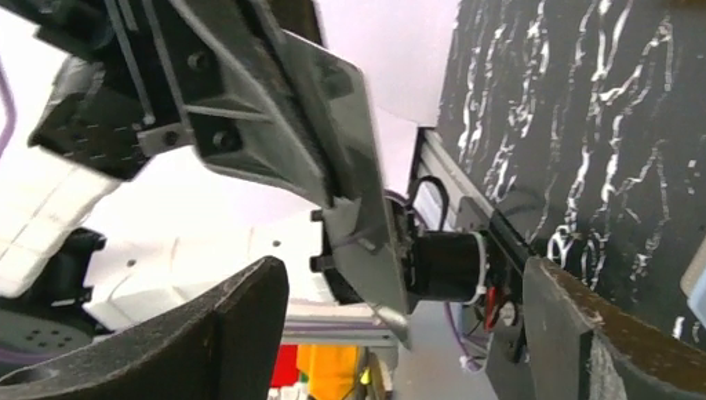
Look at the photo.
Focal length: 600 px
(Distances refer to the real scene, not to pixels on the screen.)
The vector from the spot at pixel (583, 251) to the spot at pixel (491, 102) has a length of 9 inches.
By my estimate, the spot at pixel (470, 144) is 24 inches from the camera.
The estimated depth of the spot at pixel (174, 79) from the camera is 9 inches.
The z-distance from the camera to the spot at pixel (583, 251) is 14 inches.
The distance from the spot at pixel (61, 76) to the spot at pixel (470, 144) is 15 inches.
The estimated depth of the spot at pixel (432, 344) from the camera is 27 inches.
